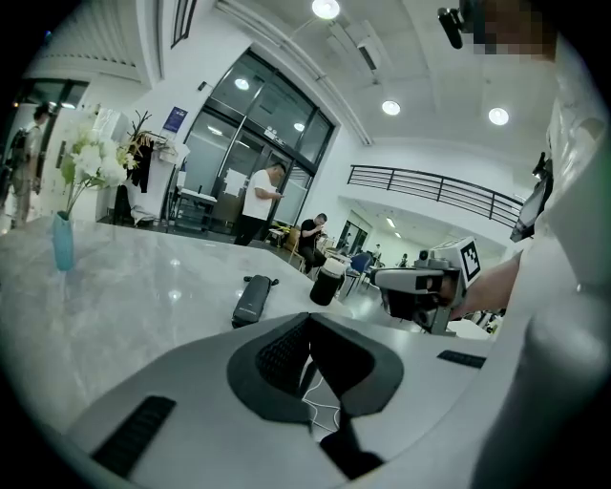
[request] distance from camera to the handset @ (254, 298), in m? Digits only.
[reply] 0.29
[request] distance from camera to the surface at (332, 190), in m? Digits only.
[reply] 3.89
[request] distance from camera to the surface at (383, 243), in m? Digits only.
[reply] 4.79
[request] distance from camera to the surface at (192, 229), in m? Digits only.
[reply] 2.23
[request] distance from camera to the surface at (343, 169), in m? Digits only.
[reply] 3.87
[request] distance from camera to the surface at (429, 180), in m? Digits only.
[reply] 2.69
